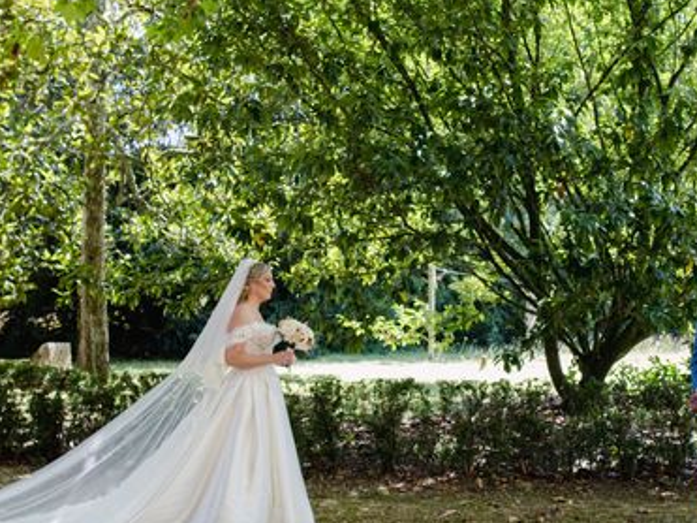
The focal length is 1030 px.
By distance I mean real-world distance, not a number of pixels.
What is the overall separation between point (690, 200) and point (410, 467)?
162 inches

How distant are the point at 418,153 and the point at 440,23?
127 centimetres

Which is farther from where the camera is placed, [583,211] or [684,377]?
[684,377]

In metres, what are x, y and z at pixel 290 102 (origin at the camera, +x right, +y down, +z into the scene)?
(-0.54, -1.51, 9.86)

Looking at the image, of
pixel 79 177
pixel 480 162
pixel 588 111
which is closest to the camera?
pixel 480 162

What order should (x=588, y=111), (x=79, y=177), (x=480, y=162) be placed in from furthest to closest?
(x=79, y=177) → (x=588, y=111) → (x=480, y=162)

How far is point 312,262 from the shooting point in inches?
424

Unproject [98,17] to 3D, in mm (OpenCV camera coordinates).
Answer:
(-3221, -3157, 13733)

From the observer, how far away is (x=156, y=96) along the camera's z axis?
37.7 feet

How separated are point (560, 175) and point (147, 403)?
418 centimetres

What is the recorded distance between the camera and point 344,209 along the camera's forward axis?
978 centimetres

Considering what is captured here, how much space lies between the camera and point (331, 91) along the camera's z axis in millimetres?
9699

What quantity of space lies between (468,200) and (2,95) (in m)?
6.74

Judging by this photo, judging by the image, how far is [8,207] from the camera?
13.6m

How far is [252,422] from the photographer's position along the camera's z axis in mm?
8202

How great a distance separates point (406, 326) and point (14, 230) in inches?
255

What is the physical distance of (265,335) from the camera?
27.0 feet

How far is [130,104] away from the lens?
13.7 m

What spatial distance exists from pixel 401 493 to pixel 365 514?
1.08 metres

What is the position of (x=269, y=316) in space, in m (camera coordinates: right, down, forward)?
(-2.20, 1.56, 29.30)

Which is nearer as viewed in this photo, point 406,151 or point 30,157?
point 406,151

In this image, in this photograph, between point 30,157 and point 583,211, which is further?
point 30,157

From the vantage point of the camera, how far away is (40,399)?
1193 centimetres
